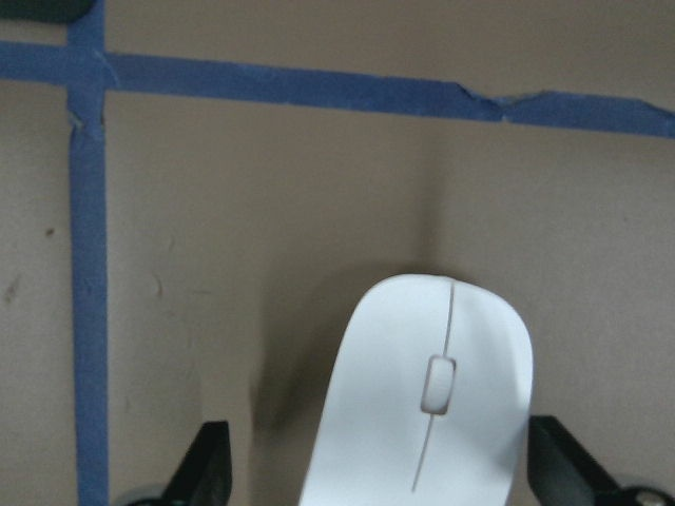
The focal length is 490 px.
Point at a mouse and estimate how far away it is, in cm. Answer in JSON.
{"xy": [423, 426], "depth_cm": 13.3}
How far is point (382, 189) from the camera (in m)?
0.142
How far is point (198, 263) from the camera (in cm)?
14.4
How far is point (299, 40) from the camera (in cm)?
13.3
